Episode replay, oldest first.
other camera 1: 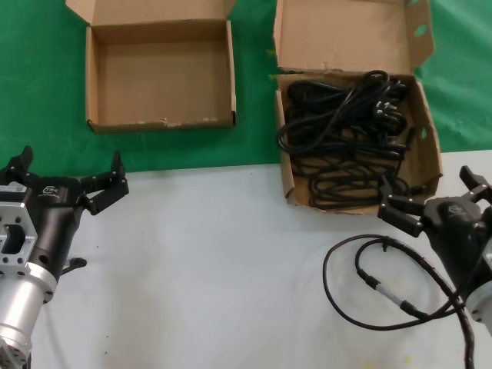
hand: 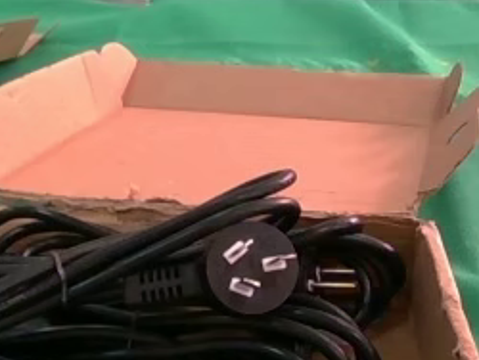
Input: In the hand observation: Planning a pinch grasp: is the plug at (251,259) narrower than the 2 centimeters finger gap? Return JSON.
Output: {"value": false}
